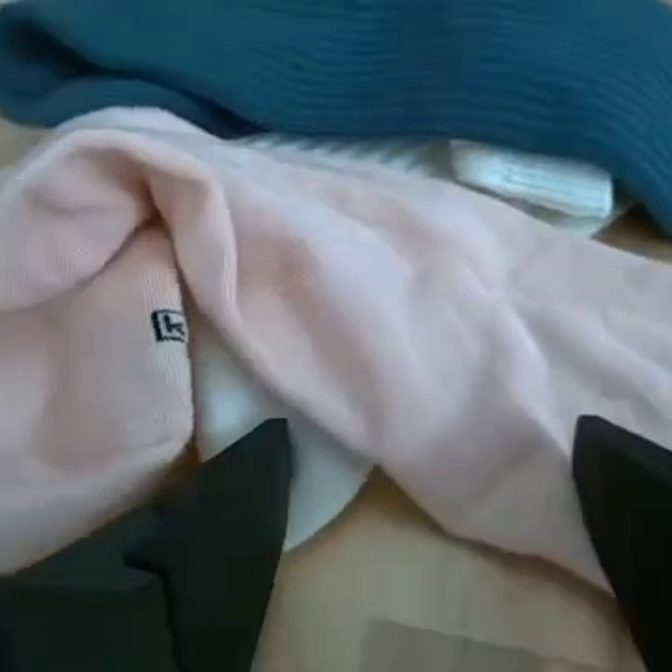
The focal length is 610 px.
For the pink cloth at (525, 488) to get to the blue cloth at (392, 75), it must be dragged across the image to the left.
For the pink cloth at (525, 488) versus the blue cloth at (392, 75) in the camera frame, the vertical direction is down.
